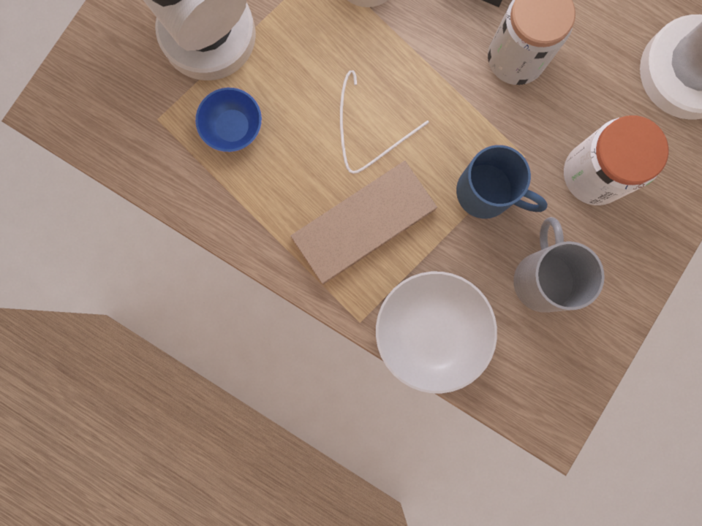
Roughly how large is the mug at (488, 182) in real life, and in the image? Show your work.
Actual size ≈ 9.3 cm
Edge pixels: (456, 186), (530, 177)
Size in the image = sqrt((530 - 456)^2 + (186 - 177)^2) = 75 px
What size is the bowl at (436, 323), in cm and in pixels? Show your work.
Actual size ≈ 15.1 cm
Edge pixels: (436, 272), (436, 392)
Size in the image = 392 - 272 = 120 px
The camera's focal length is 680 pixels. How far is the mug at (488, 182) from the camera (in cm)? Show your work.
Depth = focal length * actual size / size in the image = 680 * 9.3 / 75 = 84.3 cm
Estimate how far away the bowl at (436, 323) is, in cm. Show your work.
Depth = focal length * actual size / size in the image = 680 * 15.1 / 120 = 85.6 cm
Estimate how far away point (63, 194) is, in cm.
179.0
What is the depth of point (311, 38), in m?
0.917
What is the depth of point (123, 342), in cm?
156.1
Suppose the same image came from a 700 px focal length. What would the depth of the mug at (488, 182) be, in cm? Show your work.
Depth = focal length * actual size / size in the image = 700 * 9.3 / 75 = 86.8 cm
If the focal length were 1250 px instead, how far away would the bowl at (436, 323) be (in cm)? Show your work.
Depth = focal length * actual size / size in the image = 1250 * 15.1 / 120 = 157.3 cm
